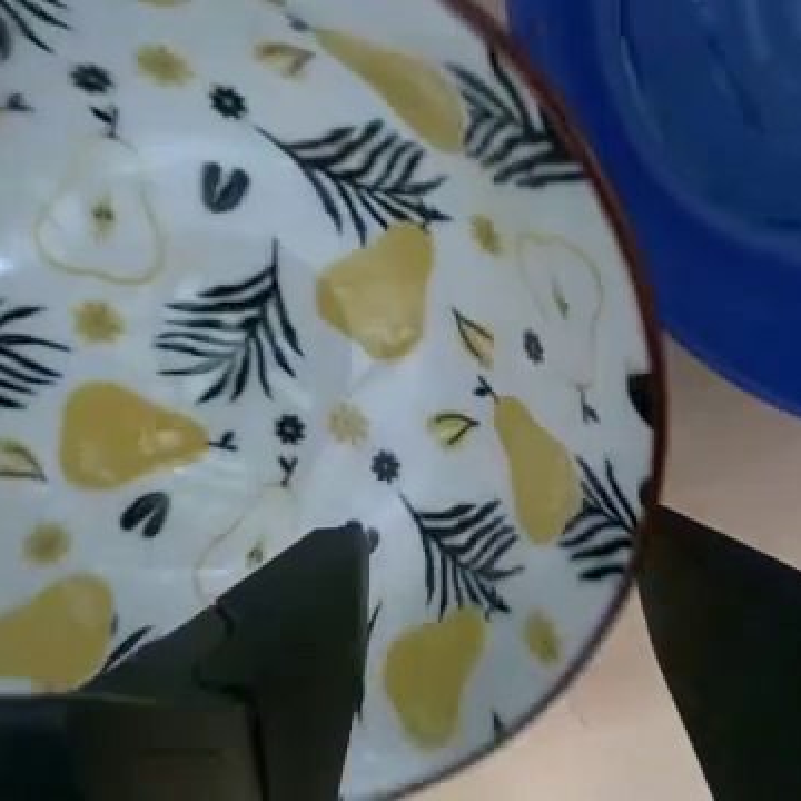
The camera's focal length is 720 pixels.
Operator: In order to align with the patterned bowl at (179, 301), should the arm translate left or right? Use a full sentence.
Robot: In the photo, the patterned bowl at (179, 301) is found to the left of the gripper.
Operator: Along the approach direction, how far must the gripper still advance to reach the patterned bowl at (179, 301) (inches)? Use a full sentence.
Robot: Depth-wise, along the approach, the patterned bowl at (179, 301) lies in front of the fingers by 1.1 in.
